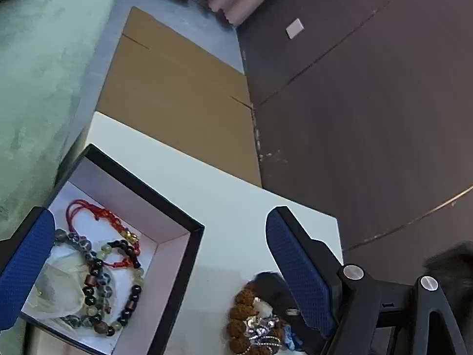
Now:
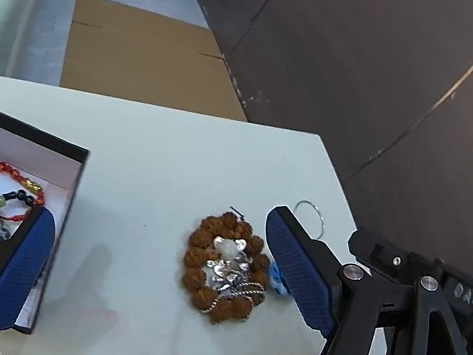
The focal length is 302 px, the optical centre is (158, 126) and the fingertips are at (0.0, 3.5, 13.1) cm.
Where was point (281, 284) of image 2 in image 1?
[291, 341]
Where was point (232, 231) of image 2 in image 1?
[268, 295]
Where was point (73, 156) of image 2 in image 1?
[184, 225]
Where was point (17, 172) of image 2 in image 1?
[119, 221]
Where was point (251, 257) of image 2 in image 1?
[277, 317]
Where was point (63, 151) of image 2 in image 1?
[174, 216]
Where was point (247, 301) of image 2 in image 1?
[268, 350]
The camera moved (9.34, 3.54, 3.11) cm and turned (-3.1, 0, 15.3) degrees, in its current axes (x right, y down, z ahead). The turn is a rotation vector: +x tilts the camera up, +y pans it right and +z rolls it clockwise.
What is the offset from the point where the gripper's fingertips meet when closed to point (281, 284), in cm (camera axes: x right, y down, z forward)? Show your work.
In image 1: (291, 341)
Lens distortion: too large to triangulate
Depth by eye ≈ 22.9 cm
Right of the camera ≈ 11.1 cm
Down from the camera ≈ 14.3 cm
Offset = (right, down, depth) - fingertips = (11.1, 14.3, 22.9) - (0.0, 3.5, 13.1) = (11.1, 10.8, 9.8) cm
Between the fingers? no
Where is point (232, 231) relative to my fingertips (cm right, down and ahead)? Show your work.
In image 1: (268, 295)
Lens distortion: too large to triangulate
Depth by eye ≈ 23.9 cm
Right of the camera ≈ 6.2 cm
Down from the camera ≈ 8.9 cm
Offset = (right, down, depth) - fingertips = (6.2, 8.9, 23.9) - (0.0, 3.5, 13.1) = (6.2, 5.4, 10.8) cm
Between the fingers? no
